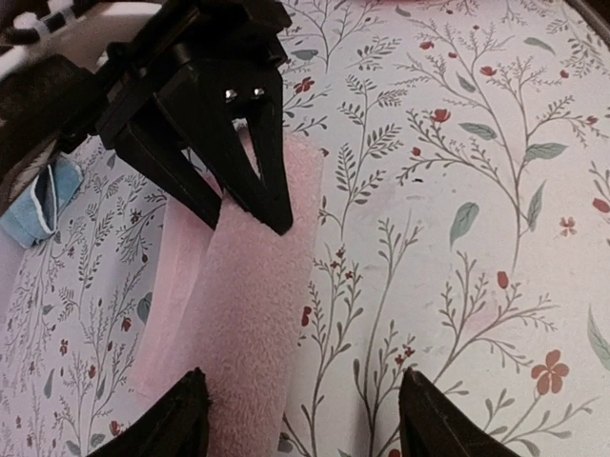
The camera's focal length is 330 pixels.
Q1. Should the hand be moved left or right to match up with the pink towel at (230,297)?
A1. left

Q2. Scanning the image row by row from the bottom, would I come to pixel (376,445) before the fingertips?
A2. yes

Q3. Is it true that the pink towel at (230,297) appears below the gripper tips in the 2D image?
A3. no

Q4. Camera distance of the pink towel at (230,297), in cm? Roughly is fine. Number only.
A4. 11

